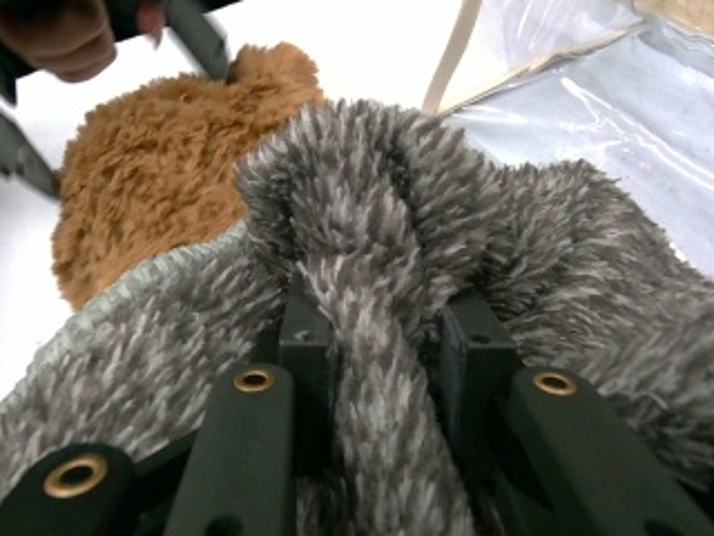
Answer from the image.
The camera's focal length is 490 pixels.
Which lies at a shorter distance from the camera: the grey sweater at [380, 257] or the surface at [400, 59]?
grey sweater at [380, 257]

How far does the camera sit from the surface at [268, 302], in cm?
9.8

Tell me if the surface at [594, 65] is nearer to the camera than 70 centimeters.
yes

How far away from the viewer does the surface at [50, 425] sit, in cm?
7.9

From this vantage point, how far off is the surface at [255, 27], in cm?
45.9

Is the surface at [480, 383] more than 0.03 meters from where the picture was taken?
yes

